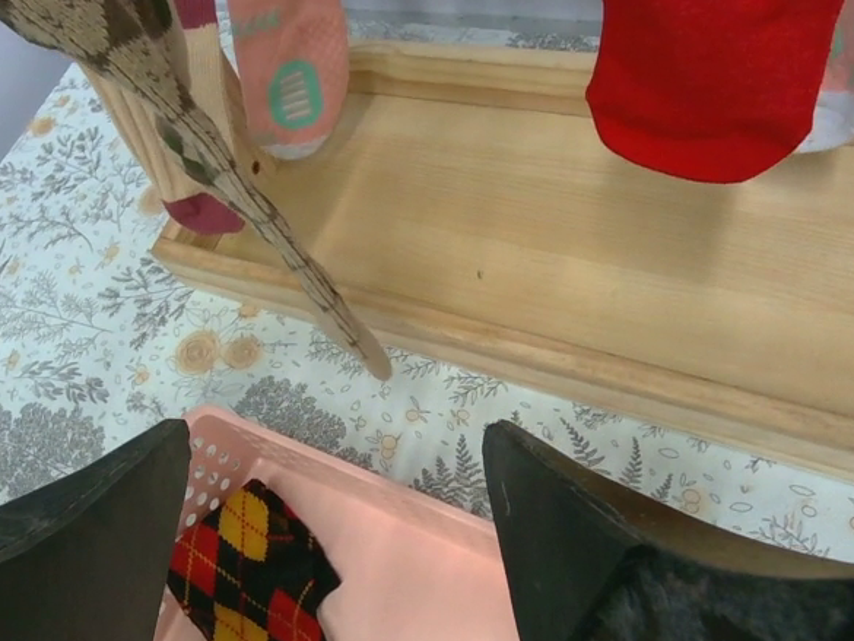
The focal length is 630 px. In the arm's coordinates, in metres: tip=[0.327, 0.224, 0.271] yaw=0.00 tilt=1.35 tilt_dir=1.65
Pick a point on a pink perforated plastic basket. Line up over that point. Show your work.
Pink perforated plastic basket: at (416, 613)
Spot straight below the gripper: (482, 577)
Gap right in the image ≈ -0.040 m
Gap up in the image ≈ -0.019 m
Image right, in the arm's axes = (cos(yaw), sin(yaw)) = (cos(0.00), sin(0.00)) = (1.000, 0.000)
Image up, in the arm's axes = (-sin(yaw), cos(yaw)) = (0.000, 1.000)
Move = gap right × image right + gap up × image up = -0.040 × (1.000, 0.000) + (-0.019) × (0.000, 1.000) = (-0.040, -0.019) m
Goal = tip + move = (0.327, 0.224) + (-0.040, -0.019) = (0.287, 0.205) m
Length of the move = √((-0.040)² + (-0.019)²) = 0.044 m
Lined up to begin with (within 0.02 m)? 0.044 ≥ 0.02, so no
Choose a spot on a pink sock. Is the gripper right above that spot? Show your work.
Pink sock: at (292, 40)
Spot straight below the gripper: (482, 577)
Gap right in the image ≈ -0.079 m
Gap up in the image ≈ 0.344 m
Image right, in the arm's axes = (cos(yaw), sin(yaw)) = (cos(0.00), sin(0.00)) = (1.000, 0.000)
Image up, in the arm's axes = (-sin(yaw), cos(yaw)) = (0.000, 1.000)
Move = gap right × image right + gap up × image up = -0.079 × (1.000, 0.000) + 0.344 × (0.000, 1.000) = (-0.079, 0.344) m
Goal = tip + move = (0.327, 0.224) + (-0.079, 0.344) = (0.248, 0.568) m
Length of the move = √((-0.079)² + 0.344²) = 0.353 m
Lined up (within 0.02 m)? 0.353 ≥ 0.02, so no
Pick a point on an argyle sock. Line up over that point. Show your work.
Argyle sock: at (253, 576)
Spot straight below the gripper: (482, 577)
Gap right in the image ≈ -0.133 m
Gap up in the image ≈ 0.003 m
Image right, in the arm's axes = (cos(yaw), sin(yaw)) = (cos(0.00), sin(0.00)) = (1.000, 0.000)
Image up, in the arm's axes = (-sin(yaw), cos(yaw)) = (0.000, 1.000)
Move = gap right × image right + gap up × image up = -0.133 × (1.000, 0.000) + 0.003 × (0.000, 1.000) = (-0.133, 0.003) m
Goal = tip + move = (0.327, 0.224) + (-0.133, 0.003) = (0.194, 0.227) m
Length of the move = √((-0.133)² + 0.003²) = 0.133 m
Lined up to begin with (within 0.02 m)? 0.133 ≥ 0.02, so no
